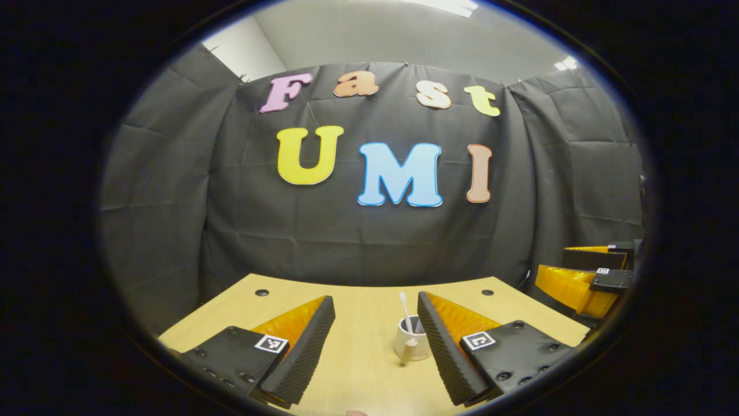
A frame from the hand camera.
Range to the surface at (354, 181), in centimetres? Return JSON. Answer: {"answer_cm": 68.4}
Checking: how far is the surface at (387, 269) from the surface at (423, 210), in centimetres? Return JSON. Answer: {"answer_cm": 29.8}
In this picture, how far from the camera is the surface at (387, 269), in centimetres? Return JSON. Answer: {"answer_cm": 69.6}
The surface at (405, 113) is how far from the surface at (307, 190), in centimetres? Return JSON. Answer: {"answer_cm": 54.5}
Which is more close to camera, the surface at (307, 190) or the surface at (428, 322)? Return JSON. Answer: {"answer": "surface at (428, 322)"}
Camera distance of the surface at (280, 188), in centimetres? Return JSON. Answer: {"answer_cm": 68.2}
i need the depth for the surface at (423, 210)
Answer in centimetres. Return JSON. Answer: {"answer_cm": 68.8}
